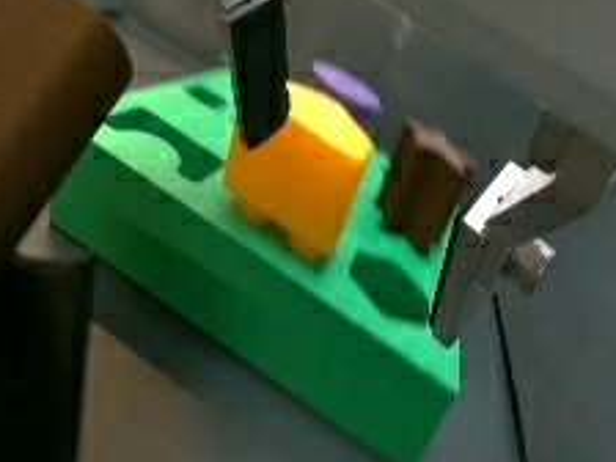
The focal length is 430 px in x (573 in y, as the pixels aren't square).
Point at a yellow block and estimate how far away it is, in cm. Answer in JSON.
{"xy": [303, 180], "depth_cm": 20.4}
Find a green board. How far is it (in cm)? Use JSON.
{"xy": [347, 334], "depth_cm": 21.0}
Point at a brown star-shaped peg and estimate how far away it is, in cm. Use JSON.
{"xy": [430, 177], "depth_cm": 27.6}
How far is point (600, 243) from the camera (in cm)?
40.0
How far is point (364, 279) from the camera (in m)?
0.267
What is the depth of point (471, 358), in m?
0.335
